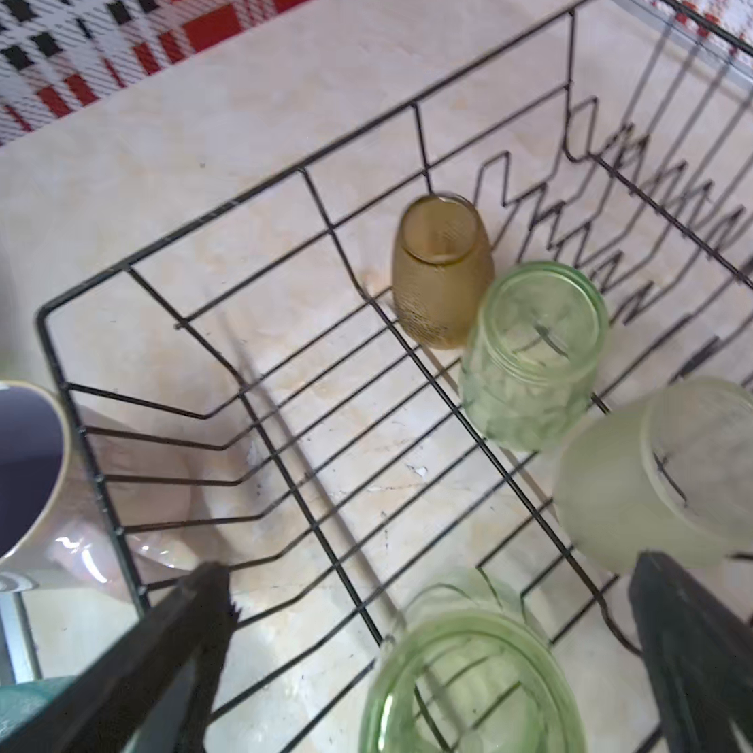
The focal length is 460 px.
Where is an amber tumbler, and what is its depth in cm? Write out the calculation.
Position in the image: (443, 269)
Edges: (436, 347), (449, 193)
Size in pixels = sqrt((449 - 436)^2 + (347 - 193)^2) = 155 px
Physical size: about 9.2 cm
Depth = focal length * physical size / size in pixels = 460 * 9.2 / 155 = 27.3 cm
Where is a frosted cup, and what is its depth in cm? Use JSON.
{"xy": [629, 482], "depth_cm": 18.4}
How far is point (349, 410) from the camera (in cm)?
32.4
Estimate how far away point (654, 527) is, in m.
0.181
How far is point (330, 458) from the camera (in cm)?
30.9
